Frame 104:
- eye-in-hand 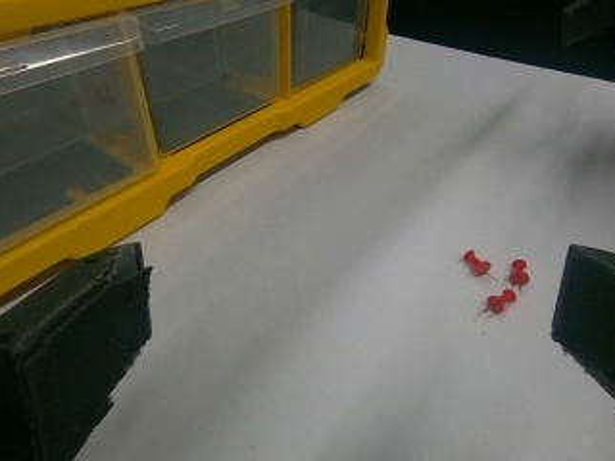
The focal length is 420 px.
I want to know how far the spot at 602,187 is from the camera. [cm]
28.5
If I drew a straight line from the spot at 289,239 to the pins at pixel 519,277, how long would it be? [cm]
12.4
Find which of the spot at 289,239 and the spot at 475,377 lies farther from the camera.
spot at 289,239
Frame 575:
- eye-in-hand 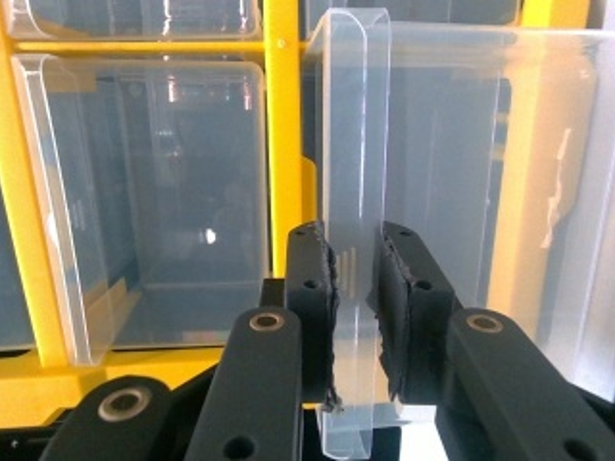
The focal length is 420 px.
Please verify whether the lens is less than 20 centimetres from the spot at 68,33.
Yes
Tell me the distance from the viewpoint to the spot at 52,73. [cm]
14.1
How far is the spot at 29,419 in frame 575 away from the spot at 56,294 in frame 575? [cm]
5.7
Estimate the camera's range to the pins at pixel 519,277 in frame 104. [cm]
21.3
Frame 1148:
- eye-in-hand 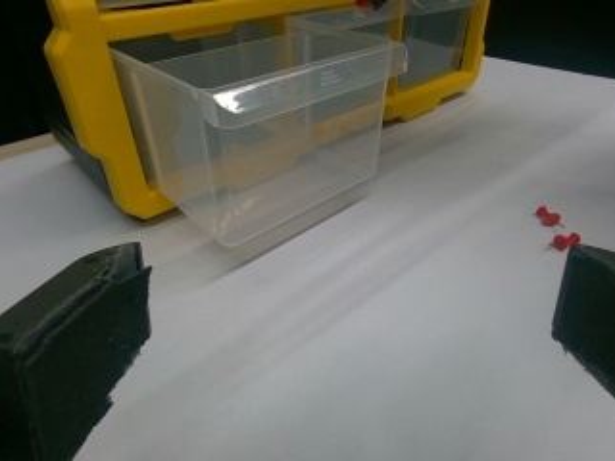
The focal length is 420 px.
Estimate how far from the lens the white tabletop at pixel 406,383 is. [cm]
17.6
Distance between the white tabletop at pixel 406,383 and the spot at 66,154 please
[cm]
32.8
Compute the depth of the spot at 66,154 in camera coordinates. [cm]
35.2
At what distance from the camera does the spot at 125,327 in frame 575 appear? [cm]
19.4
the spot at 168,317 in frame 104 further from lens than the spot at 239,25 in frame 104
No
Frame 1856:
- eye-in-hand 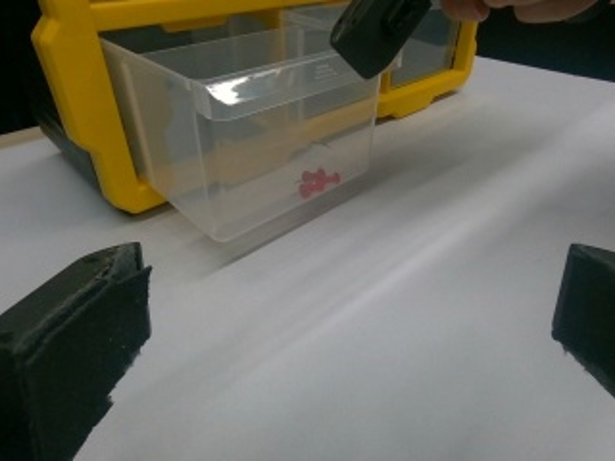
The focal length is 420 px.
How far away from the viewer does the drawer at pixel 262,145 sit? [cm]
20.0
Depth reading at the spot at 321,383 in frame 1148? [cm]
17.6
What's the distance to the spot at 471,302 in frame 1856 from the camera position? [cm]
20.9
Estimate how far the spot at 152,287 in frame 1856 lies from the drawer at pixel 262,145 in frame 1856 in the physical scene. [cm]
9.4
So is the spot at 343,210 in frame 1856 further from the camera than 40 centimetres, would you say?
No
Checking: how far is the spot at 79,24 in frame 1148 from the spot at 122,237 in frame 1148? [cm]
12.1
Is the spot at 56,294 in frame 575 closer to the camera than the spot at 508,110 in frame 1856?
Yes
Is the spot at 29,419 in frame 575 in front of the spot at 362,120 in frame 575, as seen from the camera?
No
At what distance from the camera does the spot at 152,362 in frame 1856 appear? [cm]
18.2
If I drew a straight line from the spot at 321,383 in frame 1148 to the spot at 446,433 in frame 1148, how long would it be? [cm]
5.2
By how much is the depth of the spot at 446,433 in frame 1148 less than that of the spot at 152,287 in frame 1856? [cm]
6.0
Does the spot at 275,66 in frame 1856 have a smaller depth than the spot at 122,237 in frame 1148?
Yes
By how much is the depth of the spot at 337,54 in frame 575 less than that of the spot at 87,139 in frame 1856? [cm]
13.3
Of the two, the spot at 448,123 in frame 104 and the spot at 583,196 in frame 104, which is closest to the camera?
spot at 583,196 in frame 104
